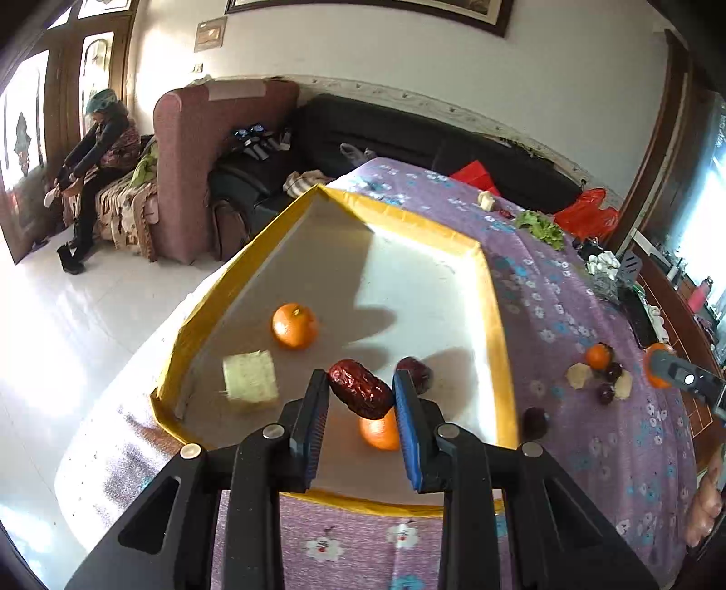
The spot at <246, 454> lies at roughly 0.06 metres from the camera.
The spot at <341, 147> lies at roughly 1.24 metres from the camera.
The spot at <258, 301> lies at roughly 0.23 metres from the camera.
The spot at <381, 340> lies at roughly 0.24 metres from the camera.
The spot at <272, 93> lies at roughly 1.15 metres from the camera.
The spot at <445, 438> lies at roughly 0.07 metres from the camera.
